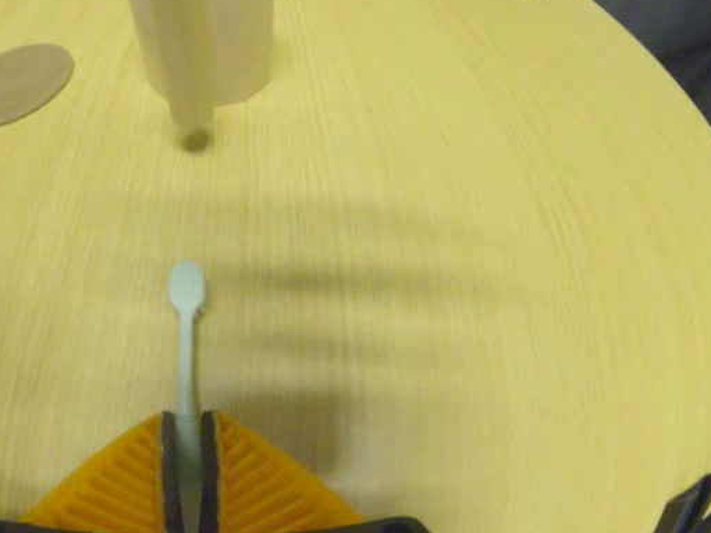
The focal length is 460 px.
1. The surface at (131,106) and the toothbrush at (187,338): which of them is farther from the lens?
the surface at (131,106)
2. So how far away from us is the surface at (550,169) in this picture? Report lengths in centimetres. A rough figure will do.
about 25 cm
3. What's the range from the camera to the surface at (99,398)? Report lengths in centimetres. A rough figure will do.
about 14 cm
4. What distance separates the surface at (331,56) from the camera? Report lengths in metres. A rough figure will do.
about 0.26 m
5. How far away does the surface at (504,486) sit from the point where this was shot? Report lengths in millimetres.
about 164 mm
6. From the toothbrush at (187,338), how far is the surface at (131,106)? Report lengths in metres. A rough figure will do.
about 0.16 m
